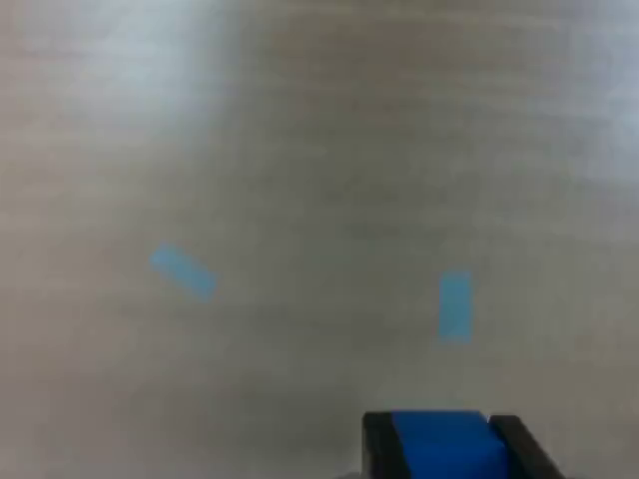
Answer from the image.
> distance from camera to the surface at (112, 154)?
20.1 cm
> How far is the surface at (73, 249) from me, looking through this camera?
20.7 cm
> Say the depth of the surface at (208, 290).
20.9 cm
